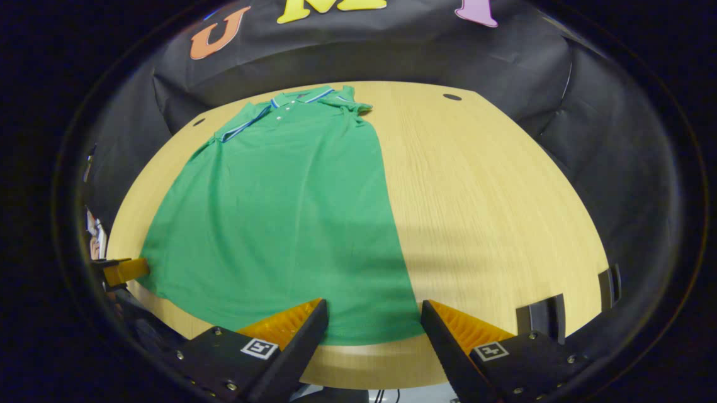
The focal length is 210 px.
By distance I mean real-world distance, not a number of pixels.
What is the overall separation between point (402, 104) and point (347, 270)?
0.412m

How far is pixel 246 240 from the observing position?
0.192m

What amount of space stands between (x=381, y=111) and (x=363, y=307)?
0.386m

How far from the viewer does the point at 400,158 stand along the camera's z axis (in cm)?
26.7

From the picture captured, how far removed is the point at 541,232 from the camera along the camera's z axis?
16.9cm

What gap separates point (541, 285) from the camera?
0.417 feet

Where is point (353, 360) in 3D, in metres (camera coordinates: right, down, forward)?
(-0.008, 0.140, 0.112)

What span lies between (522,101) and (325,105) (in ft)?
2.308

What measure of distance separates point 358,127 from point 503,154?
25.2cm

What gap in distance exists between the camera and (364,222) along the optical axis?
0.200 metres

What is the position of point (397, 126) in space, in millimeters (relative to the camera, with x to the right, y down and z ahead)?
(65, -151, 330)

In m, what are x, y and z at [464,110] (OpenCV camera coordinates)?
(0.241, -0.252, 0.388)

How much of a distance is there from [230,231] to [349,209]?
144mm

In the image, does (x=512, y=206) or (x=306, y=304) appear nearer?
(x=306, y=304)

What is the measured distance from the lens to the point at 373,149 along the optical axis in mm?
280

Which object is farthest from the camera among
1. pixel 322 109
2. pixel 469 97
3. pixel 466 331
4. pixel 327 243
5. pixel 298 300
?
pixel 469 97

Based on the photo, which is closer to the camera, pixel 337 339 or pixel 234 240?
pixel 337 339

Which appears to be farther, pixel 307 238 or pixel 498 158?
pixel 498 158

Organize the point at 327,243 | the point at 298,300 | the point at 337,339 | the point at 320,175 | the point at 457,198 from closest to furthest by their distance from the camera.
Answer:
the point at 337,339 < the point at 298,300 < the point at 327,243 < the point at 457,198 < the point at 320,175

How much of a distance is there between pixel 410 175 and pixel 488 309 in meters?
0.191

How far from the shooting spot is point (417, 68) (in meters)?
0.510

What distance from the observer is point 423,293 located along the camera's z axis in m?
0.147

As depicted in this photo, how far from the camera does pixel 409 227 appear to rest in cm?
19.2
